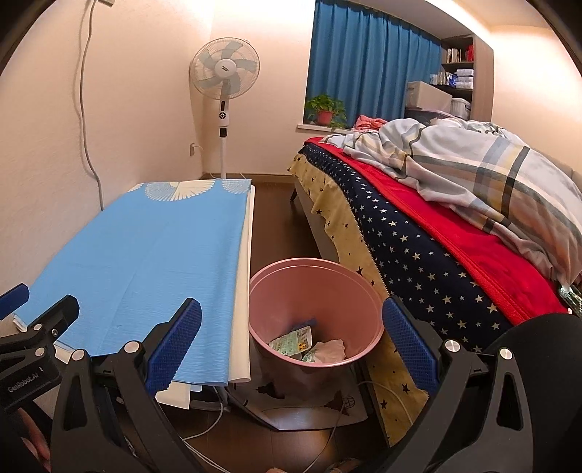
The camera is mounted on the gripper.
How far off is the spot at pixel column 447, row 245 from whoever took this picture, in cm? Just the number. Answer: 24.7
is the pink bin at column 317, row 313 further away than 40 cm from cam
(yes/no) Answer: Yes
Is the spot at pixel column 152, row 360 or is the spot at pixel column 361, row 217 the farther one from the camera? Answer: spot at pixel column 361, row 217
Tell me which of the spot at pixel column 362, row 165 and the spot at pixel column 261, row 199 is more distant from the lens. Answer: spot at pixel column 261, row 199
